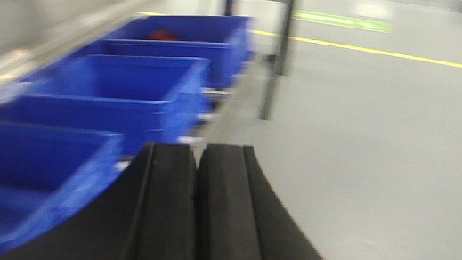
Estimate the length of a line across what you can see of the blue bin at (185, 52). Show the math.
Actual size: about 60.9 cm
Edge pixels: (85, 52), (248, 52)
Apparent size = 248 - 85 = 163 px
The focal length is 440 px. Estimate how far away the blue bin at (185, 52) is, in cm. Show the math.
Distance = focal length * actual size / apparent size = 440 * 60.9 / 163 = 164.4 cm
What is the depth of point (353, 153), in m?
1.852
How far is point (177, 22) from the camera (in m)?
1.805
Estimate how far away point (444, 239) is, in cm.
142.5
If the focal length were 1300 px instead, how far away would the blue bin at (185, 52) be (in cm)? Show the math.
Distance = focal length * actual size / apparent size = 1300 * 60.9 / 163 = 485.7 cm
